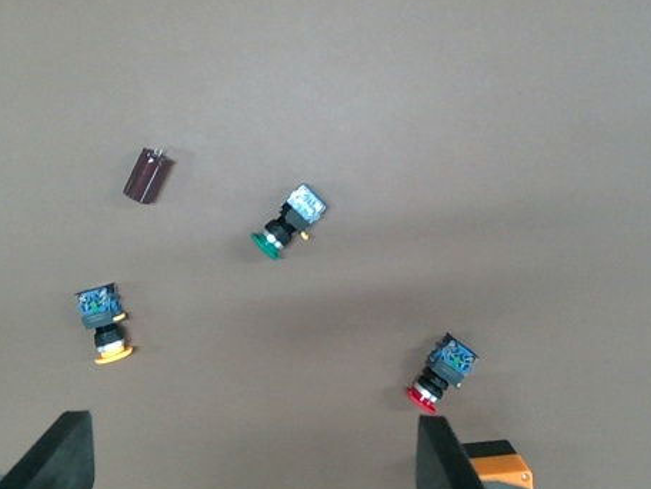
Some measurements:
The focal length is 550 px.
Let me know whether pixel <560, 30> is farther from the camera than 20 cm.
yes

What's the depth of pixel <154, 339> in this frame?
59.1 cm

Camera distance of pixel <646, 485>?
62.1 cm

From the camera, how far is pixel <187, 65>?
54.8 cm

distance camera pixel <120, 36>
54.3 cm

